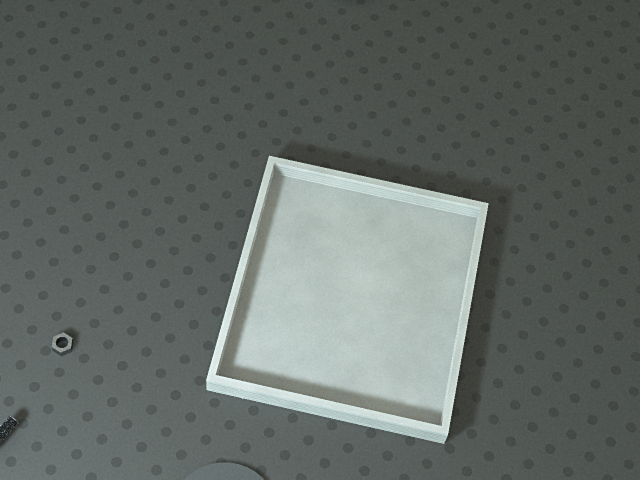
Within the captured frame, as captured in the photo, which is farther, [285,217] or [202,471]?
[285,217]

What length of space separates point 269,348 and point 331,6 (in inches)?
14.82

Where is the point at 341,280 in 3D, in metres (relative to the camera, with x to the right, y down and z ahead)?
(0.019, 0.035, 1.125)

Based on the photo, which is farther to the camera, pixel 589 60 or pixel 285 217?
pixel 589 60

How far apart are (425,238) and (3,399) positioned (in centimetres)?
39.0

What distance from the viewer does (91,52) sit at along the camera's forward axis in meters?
1.23

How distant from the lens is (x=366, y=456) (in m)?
1.05

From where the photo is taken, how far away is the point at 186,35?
124.6 cm

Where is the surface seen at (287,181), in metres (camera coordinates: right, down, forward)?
(-0.030, -0.053, 1.171)

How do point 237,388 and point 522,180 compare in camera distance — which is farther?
point 522,180

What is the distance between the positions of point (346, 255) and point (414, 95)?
19.0 cm

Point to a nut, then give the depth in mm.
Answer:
[60,339], 1080 mm

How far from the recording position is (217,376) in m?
1.05

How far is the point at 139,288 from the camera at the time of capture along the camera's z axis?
3.650 ft

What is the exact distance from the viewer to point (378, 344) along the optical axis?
109.8 centimetres

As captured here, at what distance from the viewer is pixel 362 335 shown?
3.613 feet

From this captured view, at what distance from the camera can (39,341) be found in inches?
42.63

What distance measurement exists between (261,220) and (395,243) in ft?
0.40
